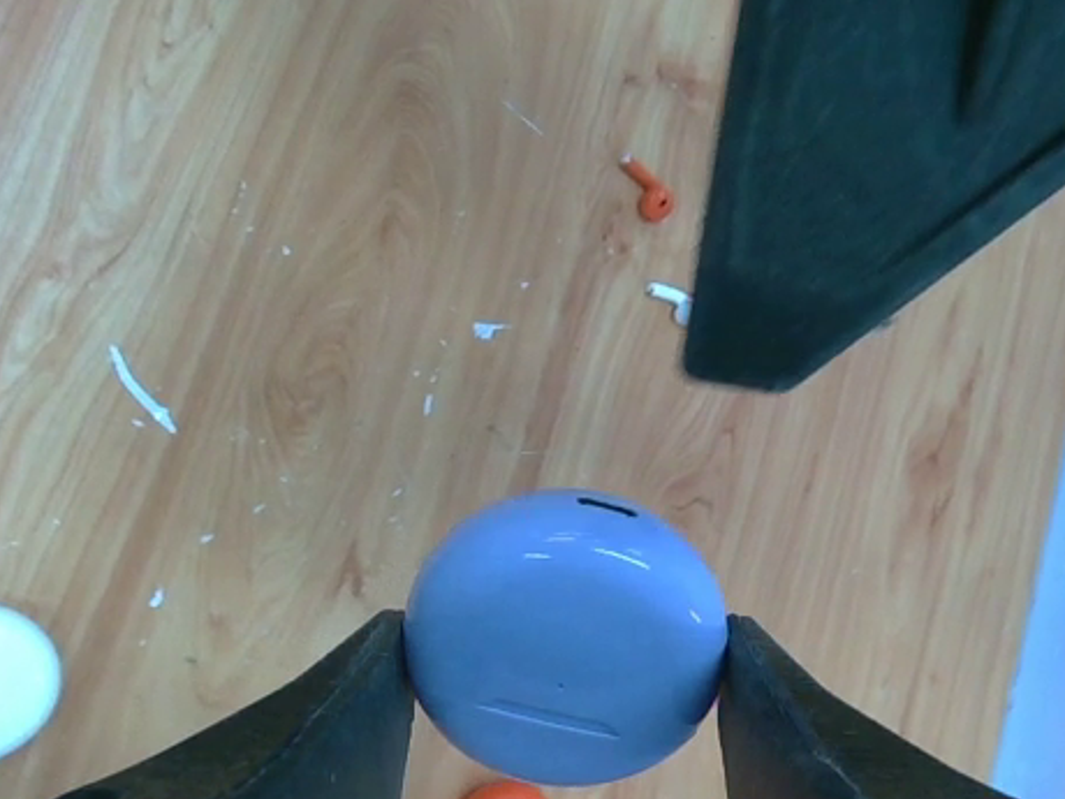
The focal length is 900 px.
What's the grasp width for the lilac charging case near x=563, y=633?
1.8in.
